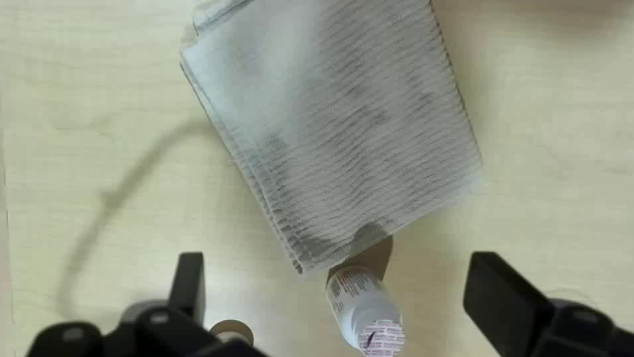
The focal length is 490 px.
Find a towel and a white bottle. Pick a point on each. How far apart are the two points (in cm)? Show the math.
Towel: pixel (330, 118), depth ≈ 38.5 cm
White bottle: pixel (360, 306), depth ≈ 38.0 cm
Gap across the image ≈ 14.9 cm
Depth gap = 38.5 - 38.0 = 0.5 cm
Distance = √(gap across the image² + depth gap²) = √(14.9² + 0.5²) = 14.9 cm
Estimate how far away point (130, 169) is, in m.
0.406
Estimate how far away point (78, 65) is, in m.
0.378
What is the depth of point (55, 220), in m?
0.418
